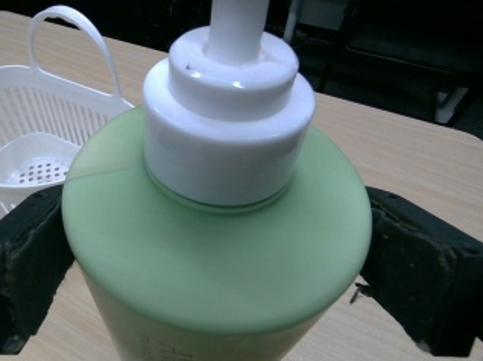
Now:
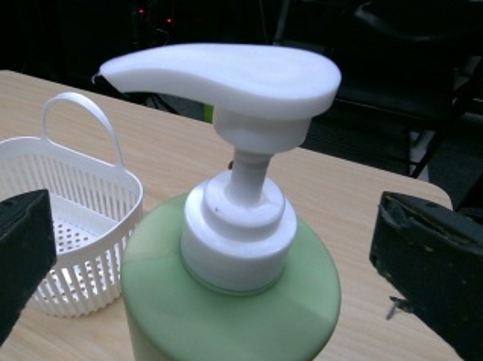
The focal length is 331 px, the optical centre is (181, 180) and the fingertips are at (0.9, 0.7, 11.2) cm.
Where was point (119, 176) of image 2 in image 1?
[115, 107]
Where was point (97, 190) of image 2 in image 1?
[93, 125]
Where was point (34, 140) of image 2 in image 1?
[22, 69]
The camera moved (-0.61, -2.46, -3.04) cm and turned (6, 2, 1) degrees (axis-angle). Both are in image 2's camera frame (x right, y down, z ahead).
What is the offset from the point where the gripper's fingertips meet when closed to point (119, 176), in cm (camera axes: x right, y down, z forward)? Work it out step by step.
In image 1: (115, 107)
Lens distortion: small
Corrected for the turn = (115, 107) rotated by (-6, -2, -1) degrees = (103, 143)
Parallax in y = 143 - 176 = -33 px
Pixels from centre = 143 - 180 = -37 px
Depth = (focal length * move down - pixels from centre * move ahead) / parallax = (331 * (-2.46) - (-37) * (-3.04)) / (-33) = (-814.26 - 112.48) / (-33) = -926.74 / (-33) = 28.1 cm
Right of the camera = (x - centre x) * depth / focal length = (119 - 181) * 28.1 / 331 = -5.3 cm
Down from the camera = (y - centre y) * depth / focal length = (176 - 180) * 28.1 / 331 = -0.3 cm
From the fingertips = (right, down, depth) - fingertips = (-5.3, -0.3, 28.1) - (0.9, 0.7, 11.2) = (-6.2, -1.0, 16.9) cm
Between the fingers? no
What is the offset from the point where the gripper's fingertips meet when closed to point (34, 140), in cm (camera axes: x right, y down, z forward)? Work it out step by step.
In image 1: (22, 69)
Lens distortion: small
Corrected for the turn = (22, 69) rotated by (-6, -2, -1) degrees = (11, 108)
Parallax in y = 108 - 140 = -32 px
Pixels from centre = 108 - 180 = -72 px
Depth = (focal length * move down - pixels from centre * move ahead) / parallax = (331 * (-2.46) - (-72) * (-3.04)) / (-32) = (-814.26 - 218.88) / (-32) = -1033.14 / (-32) = 32.3 cm
Right of the camera = (x - centre x) * depth / focal length = (34 - 181) * 32.3 / 331 = -14.3 cm
Down from the camera = (y - centre y) * depth / focal length = (140 - 180) * 32.3 / 331 = -3.9 cm
From the fingertips = (right, down, depth) - fingertips = (-14.3, -3.9, 32.3) - (0.9, 0.7, 11.2) = (-15.2, -4.6, 21.1) cm
Between the fingers? no
